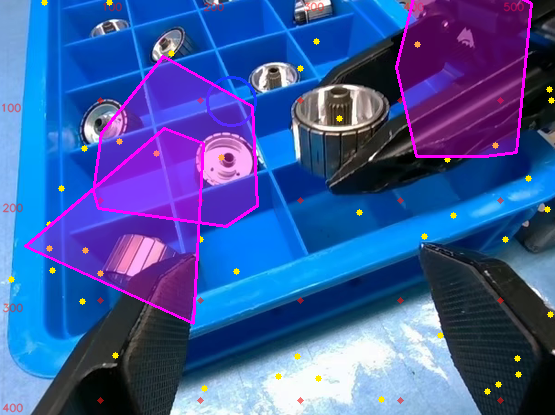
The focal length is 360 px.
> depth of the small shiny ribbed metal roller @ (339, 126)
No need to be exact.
0.14 m
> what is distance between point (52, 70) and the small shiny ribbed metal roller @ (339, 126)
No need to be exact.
0.18 m
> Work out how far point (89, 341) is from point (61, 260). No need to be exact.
0.10 m
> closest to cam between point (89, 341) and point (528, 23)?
point (89, 341)
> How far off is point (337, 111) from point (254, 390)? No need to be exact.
0.13 m
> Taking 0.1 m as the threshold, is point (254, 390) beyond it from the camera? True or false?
true
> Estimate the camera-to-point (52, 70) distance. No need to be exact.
0.21 m
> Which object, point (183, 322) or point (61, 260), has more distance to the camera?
point (61, 260)
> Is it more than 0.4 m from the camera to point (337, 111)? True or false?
false
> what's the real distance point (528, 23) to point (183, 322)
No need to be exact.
0.15 m
